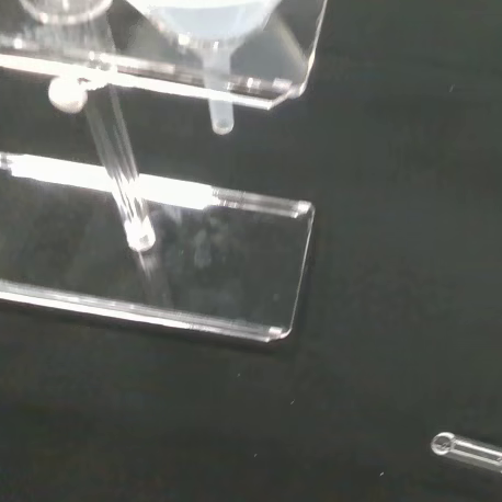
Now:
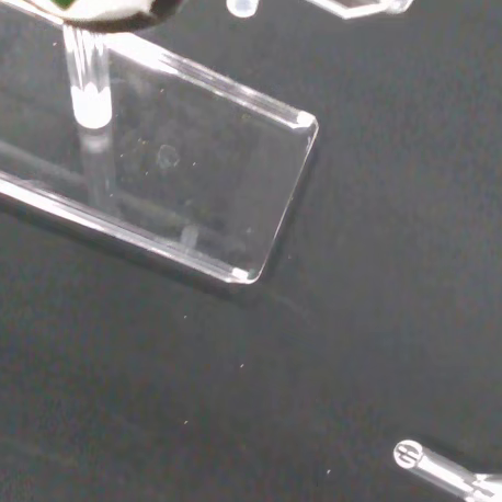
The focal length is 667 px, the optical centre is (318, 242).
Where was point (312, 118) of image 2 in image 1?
[309, 204]
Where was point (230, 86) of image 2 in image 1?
[240, 196]
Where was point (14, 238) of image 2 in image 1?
[99, 342]
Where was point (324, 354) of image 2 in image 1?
[356, 381]
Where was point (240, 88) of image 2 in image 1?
[248, 196]
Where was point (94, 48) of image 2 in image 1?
[132, 186]
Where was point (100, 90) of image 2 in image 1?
[142, 219]
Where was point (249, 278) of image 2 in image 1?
[282, 334]
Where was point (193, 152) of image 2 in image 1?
[221, 251]
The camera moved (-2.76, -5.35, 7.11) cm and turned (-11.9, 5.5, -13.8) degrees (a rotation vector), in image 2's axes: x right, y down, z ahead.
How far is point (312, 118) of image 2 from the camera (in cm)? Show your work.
Match in image 1: (309, 204)
Lens distortion: small
Without the rotation = (309, 204) rotated by (11.9, -5.5, 13.8) degrees = (271, 53)
Parallax in y = 53 - 118 = -65 px
Pixels from centre = 53 - 242 = -189 px
Depth = (focal length * move down - pixels from centre * move ahead) / parallax = (667 * (-5.35) - (-189) * 7.11) / (-65) = (-3568.45 - (-1343.79)) / (-65) = -2224.66 / (-65) = 34.2 cm
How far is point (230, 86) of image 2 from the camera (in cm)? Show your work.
Match in image 1: (240, 196)
Lens distortion: small
Without the rotation = (240, 196) rotated by (11.9, -5.5, 13.8) degrees = (201, 25)
Parallax in y = 25 - 86 = -61 px
Pixels from centre = 25 - 242 = -217 px
Depth = (focal length * move down - pixels from centre * move ahead) / parallax = (667 * (-5.35) - (-217) * 7.11) / (-61) = (-3568.45 - (-1542.87)) / (-61) = -2025.58 / (-61) = 33.2 cm
